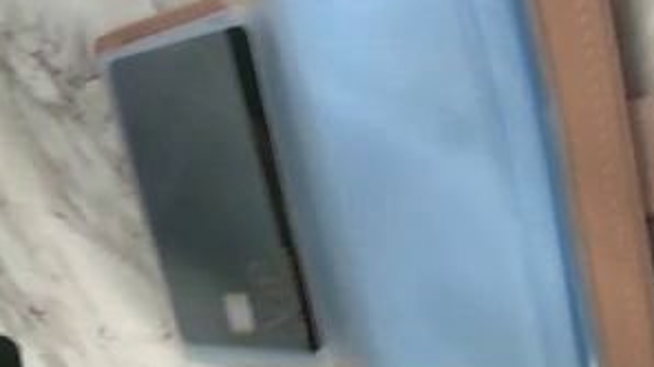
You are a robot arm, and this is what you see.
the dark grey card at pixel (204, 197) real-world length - 85mm.
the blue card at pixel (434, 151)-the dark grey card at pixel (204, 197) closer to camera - The blue card.
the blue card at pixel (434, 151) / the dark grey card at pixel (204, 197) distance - 75mm.
